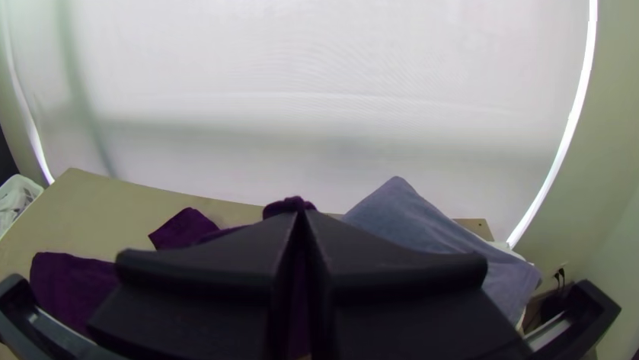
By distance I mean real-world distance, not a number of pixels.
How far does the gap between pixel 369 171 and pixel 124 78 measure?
624 mm

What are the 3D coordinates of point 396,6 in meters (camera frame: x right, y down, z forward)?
(0.137, -0.288, 0.359)

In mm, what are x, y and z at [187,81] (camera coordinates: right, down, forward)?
(-275, -199, 469)

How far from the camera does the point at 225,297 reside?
39 mm

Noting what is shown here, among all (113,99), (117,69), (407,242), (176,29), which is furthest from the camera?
(113,99)

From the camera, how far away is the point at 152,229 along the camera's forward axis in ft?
1.48

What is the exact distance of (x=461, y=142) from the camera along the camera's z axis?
50.6 centimetres

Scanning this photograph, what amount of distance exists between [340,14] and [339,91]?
14.4cm

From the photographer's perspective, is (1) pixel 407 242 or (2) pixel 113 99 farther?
(2) pixel 113 99

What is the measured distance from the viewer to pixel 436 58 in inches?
16.06

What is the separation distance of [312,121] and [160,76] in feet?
1.16

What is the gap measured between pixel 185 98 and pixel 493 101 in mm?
660

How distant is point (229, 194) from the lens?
64.0cm

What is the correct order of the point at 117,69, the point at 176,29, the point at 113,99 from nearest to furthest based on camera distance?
1. the point at 176,29
2. the point at 117,69
3. the point at 113,99

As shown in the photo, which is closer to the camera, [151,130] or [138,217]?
[138,217]

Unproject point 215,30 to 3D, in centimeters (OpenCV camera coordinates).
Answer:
(-19.2, -27.4, 40.3)

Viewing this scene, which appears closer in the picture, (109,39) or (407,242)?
(407,242)

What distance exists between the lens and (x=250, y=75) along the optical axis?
0.46 meters

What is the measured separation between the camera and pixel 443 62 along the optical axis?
411mm

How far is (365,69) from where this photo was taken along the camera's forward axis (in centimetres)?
43.6

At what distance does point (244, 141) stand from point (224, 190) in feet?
0.53

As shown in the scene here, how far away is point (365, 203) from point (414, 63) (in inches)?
10.39

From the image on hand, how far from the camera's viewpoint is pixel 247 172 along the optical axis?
0.59 meters
